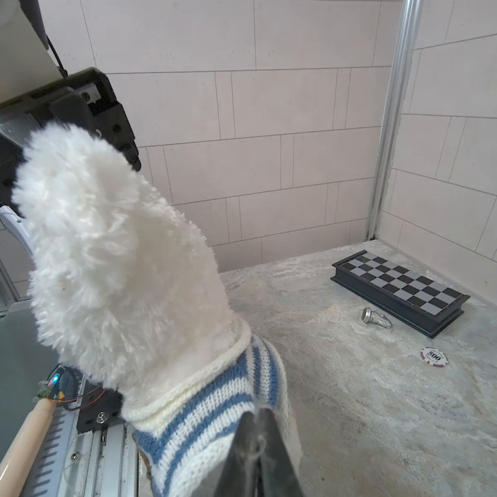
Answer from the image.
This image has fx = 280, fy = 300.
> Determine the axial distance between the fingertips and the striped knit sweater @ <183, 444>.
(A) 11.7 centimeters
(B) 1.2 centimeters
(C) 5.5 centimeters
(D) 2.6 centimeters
B
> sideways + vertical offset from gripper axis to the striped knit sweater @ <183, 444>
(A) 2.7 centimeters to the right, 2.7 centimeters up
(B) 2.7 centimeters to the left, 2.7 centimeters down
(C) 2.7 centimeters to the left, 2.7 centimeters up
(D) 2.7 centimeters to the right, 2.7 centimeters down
B
